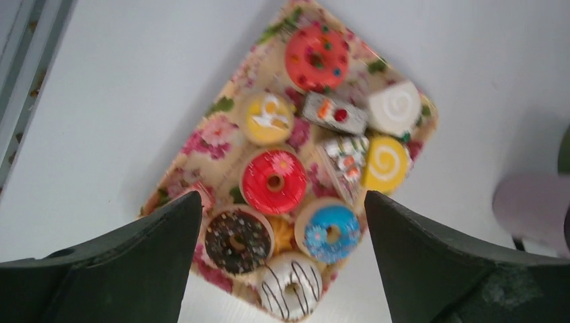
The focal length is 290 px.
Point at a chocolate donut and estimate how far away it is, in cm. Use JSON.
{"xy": [238, 239], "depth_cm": 27.1}
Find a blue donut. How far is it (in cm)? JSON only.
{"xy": [335, 215], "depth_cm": 29.2}
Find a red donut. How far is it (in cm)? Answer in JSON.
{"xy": [317, 46], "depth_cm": 27.4}
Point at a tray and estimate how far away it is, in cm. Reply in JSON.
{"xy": [216, 151], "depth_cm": 29.7}
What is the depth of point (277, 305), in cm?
29.1
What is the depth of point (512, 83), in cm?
35.6
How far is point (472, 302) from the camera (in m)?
0.066
